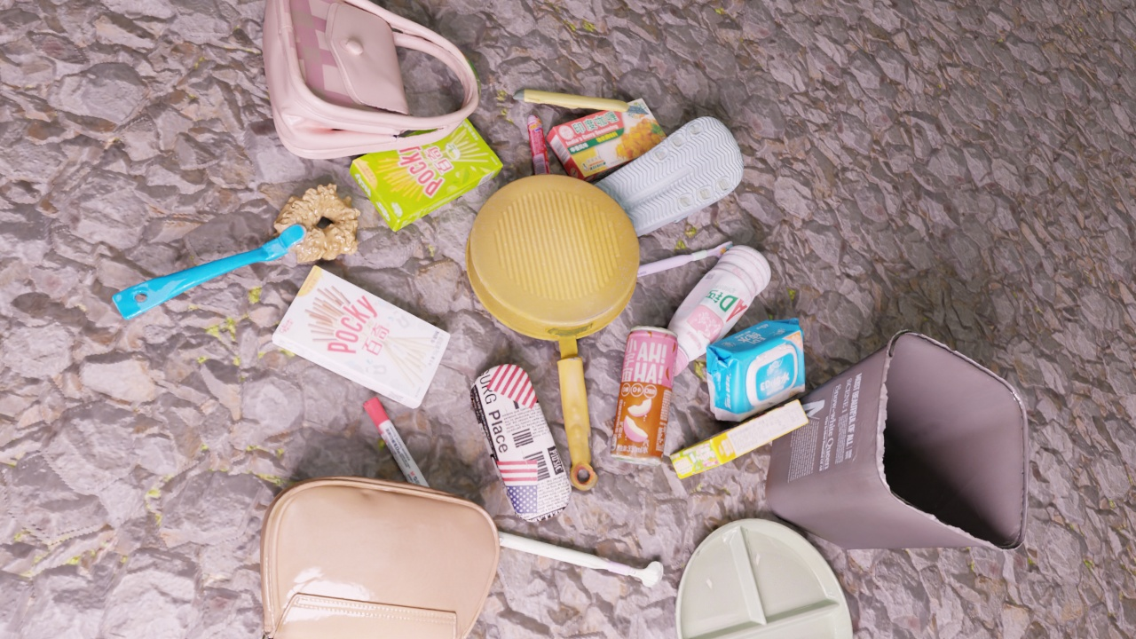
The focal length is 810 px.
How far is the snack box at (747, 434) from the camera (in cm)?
92.5
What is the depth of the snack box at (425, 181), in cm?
92.2
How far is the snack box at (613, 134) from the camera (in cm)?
104.6
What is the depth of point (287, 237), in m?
0.766
